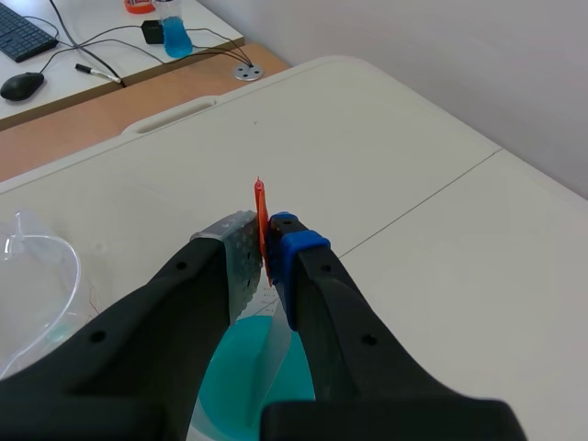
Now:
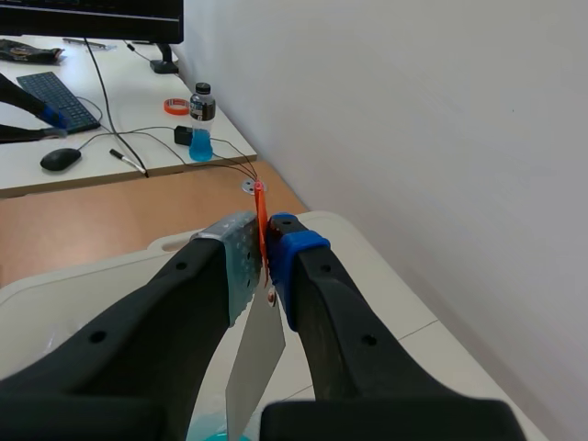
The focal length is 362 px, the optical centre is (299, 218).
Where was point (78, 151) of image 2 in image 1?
[40, 74]
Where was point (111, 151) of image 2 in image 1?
[77, 66]
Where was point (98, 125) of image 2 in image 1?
[56, 42]
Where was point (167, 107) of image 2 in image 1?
[129, 6]
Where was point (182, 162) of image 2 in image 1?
[160, 62]
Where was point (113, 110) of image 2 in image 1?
[68, 23]
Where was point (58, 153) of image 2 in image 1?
[17, 80]
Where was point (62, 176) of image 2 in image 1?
[30, 104]
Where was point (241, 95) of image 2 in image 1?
out of view
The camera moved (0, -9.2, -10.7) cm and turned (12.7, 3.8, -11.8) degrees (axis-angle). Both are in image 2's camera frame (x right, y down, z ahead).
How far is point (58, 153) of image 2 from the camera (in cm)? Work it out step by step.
Same point in image 1: (17, 80)
Lens distortion: too large to triangulate
Estimated depth ~ 90.5 cm
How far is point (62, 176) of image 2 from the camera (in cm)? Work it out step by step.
Same point in image 1: (30, 104)
Lens distortion: too large to triangulate
Estimated depth ~ 88.4 cm
